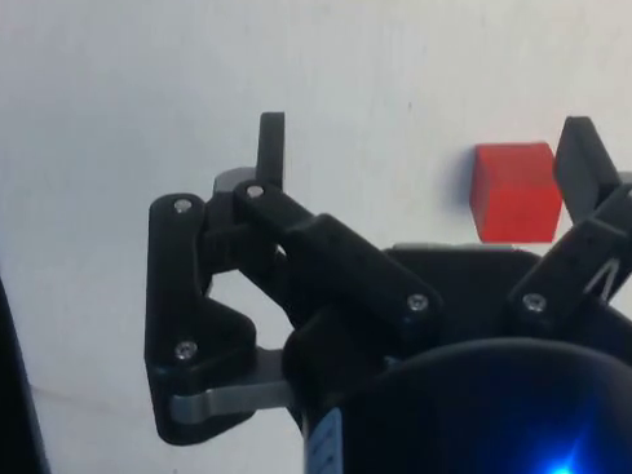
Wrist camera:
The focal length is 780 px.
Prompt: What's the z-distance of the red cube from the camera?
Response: 0.50 metres.

